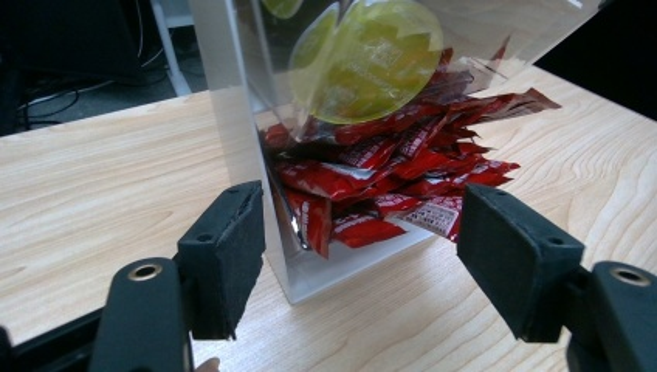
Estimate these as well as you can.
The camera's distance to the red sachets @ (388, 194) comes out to one hundred sixty-six millimetres.
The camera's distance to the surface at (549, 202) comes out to two hundred ninety-seven millimetres.
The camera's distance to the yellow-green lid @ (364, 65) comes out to one hundred eleven millimetres.
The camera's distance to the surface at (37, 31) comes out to one thousand two hundred seventy-six millimetres.
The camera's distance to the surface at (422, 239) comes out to two hundred sixty millimetres.
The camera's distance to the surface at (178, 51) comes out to one thousand seven hundred thirty-four millimetres.
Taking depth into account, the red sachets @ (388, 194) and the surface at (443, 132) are forty-six millimetres apart.
